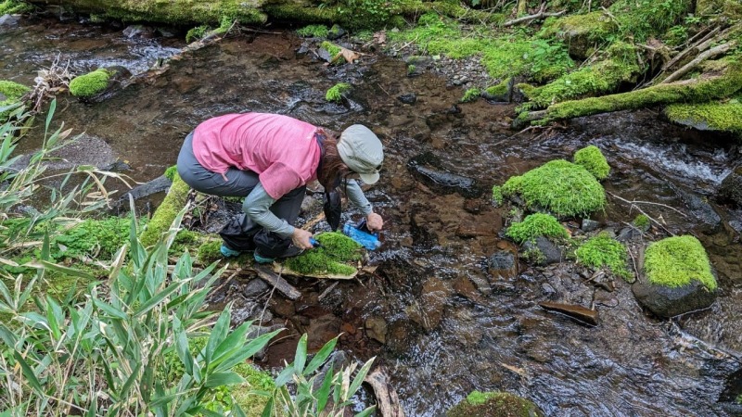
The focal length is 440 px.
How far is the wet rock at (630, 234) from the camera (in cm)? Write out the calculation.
Endpoints: (616, 238), (638, 230)
True span: about 25.1 cm
Span in pixels = sqrt((638 - 616)^2 + (238 - 230)^2) = 23 px
Depth = focal length * true span / span in pixels = 440 * 25.1 / 23 = 480.2 cm
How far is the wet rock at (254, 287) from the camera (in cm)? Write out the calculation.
Endpoints: (244, 287), (268, 287)
True span: about 22.5 cm
Span in pixels = 268 - 244 = 24 px
Depth = focal length * true span / span in pixels = 440 * 22.5 / 24 = 412.5 cm
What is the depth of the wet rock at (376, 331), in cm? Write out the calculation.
Endpoints: (380, 317), (380, 343)
True span: about 23.3 cm
Span in pixels = 343 - 317 = 26 px
Depth = focal length * true span / span in pixels = 440 * 23.3 / 26 = 394.3 cm
